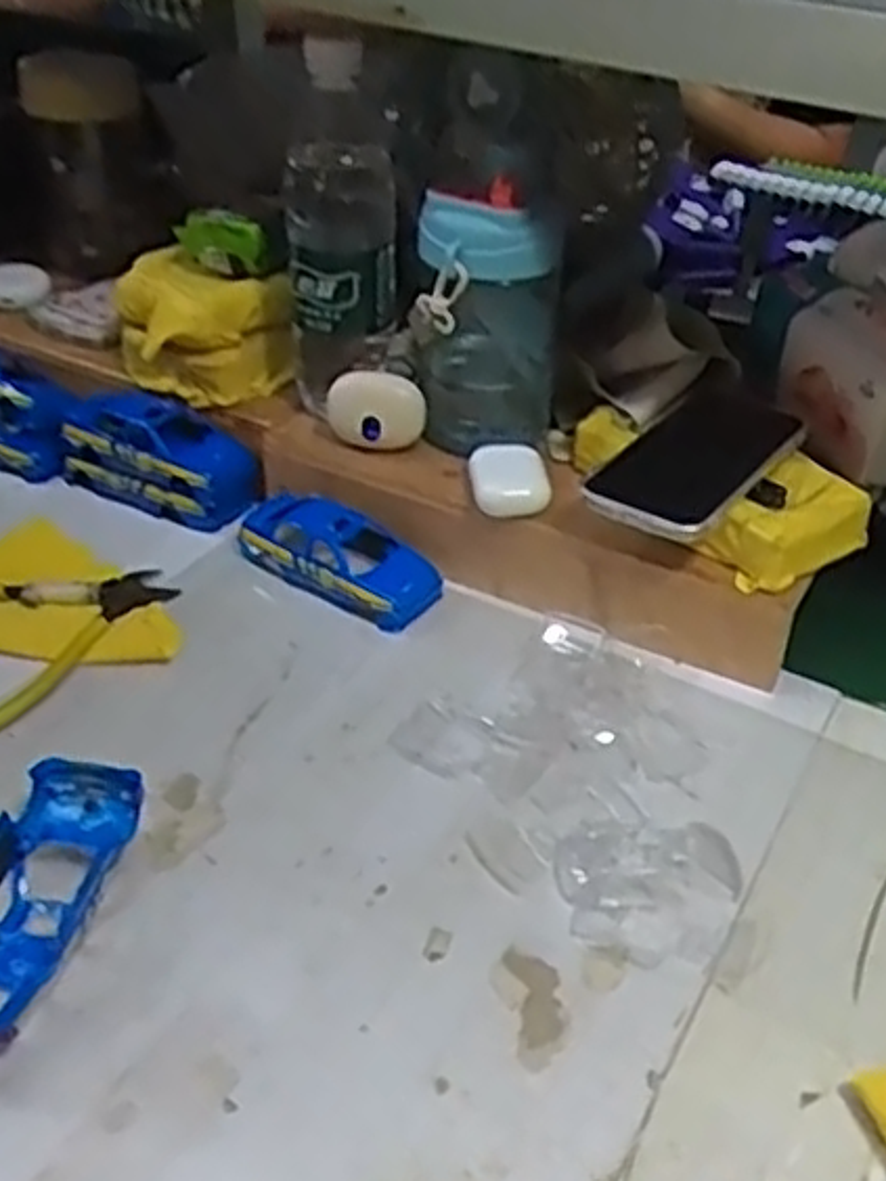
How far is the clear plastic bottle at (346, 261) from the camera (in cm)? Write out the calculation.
Edge pixels: (302, 141), (320, 413)
Real size ~ 16.8 cm
Apparent size = sqrt((320 - 302)**2 + (413 - 141)**2) = 273 px
Focal length ~ 1180 px
Distance from the camera = focal length * real size / apparent size = 1180 * 16.8 / 273 = 72.6 cm
